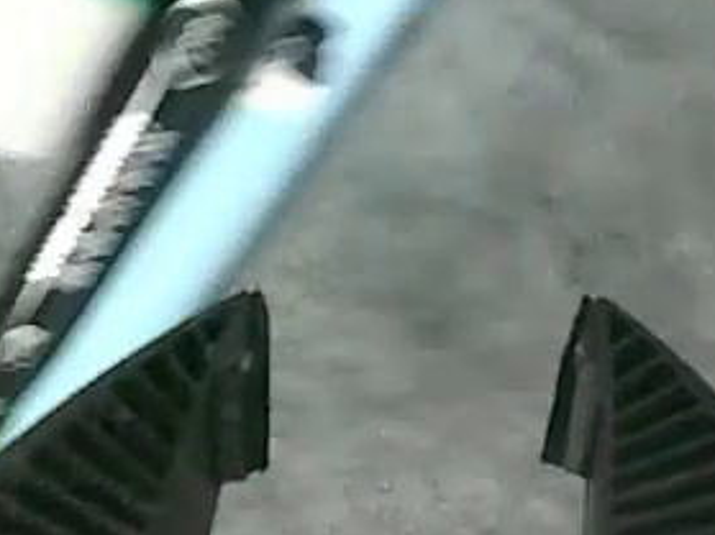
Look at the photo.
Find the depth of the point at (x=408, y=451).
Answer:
Somewhere near 15.6 centimeters.
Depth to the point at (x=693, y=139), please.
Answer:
It's roughly 14.2 centimeters from the lens.
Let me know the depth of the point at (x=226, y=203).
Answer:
The point at (x=226, y=203) sits about 13.7 centimeters away.
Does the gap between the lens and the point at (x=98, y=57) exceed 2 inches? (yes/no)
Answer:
yes
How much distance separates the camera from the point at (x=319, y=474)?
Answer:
15.7 centimeters.
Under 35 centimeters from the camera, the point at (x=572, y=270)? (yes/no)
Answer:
yes
